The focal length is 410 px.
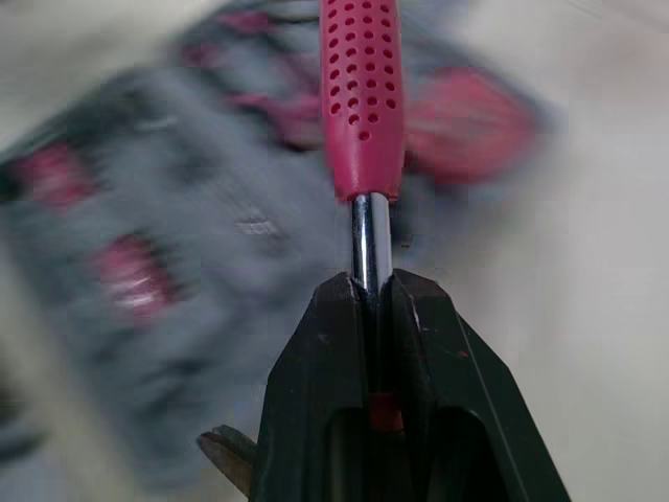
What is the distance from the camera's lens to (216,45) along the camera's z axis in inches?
9.45

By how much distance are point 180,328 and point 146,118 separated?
121mm

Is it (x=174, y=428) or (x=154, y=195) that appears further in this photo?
(x=154, y=195)

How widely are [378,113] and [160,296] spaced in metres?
0.132

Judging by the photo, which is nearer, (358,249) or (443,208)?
(358,249)

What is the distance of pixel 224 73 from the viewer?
23.1 cm

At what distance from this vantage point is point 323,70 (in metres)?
0.109

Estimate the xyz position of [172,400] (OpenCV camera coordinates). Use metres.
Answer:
(-0.067, 0.061, 0.168)

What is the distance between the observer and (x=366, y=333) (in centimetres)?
8.7

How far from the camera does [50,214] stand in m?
0.204

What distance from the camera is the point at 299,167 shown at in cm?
20.0

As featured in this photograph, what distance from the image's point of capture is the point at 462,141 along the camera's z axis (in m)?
0.205

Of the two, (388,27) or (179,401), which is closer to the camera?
(388,27)

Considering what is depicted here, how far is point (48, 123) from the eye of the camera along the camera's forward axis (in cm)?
22.7

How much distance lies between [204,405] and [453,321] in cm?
13.1

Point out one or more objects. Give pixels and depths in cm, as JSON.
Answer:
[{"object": "hammer", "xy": [362, 94], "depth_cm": 10.3}]

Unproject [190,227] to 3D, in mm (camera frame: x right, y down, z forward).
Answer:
(-70, -11, 196)

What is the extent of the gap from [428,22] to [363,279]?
204 millimetres
